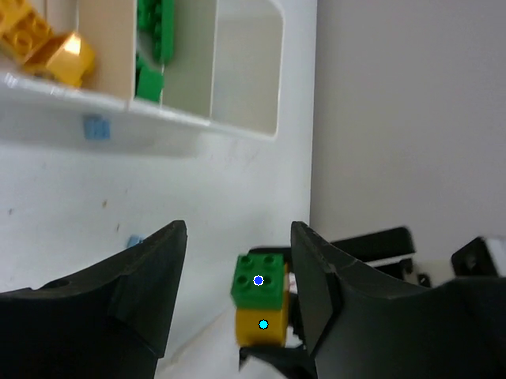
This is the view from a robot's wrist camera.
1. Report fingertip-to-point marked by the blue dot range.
Approximately 6.4 cm
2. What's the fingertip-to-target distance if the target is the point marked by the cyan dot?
Approximately 8.8 cm
